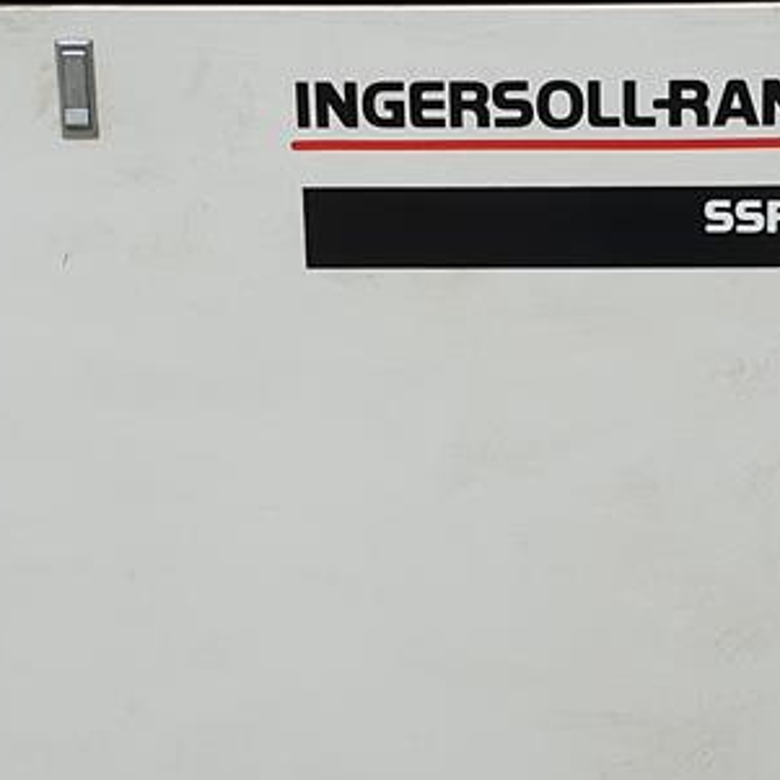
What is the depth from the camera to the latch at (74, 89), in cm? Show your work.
Edges: (73, 40), (80, 138)
Actual size across the view: about 8.1 cm
Size in the image = sqrt((80 - 73)^2 + (138 - 40)^2) = 98 px
Focal length: about 1560 px
Distance = focal length * actual size / size in the image = 1560 * 8.1 / 98 = 128.9 cm
